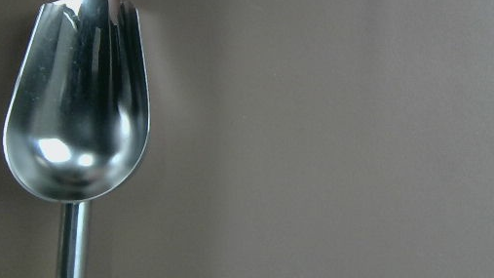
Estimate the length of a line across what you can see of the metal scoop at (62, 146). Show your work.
True size ≈ 9.2 cm
Endpoints: (3, 131), (135, 166)
Size in the image = √((135 - 3)² + (166 - 131)²) = 137 px
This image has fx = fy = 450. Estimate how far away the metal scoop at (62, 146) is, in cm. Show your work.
Distance = focal length · true size / size in the image = 450 · 9.2 / 137 = 30.2 cm
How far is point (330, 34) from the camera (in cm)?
34.6
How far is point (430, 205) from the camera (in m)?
0.349
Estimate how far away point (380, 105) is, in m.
0.347
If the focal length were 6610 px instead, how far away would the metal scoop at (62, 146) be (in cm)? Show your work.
Distance = focal length · true size / size in the image = 6610 · 9.2 / 137 = 443.9 cm
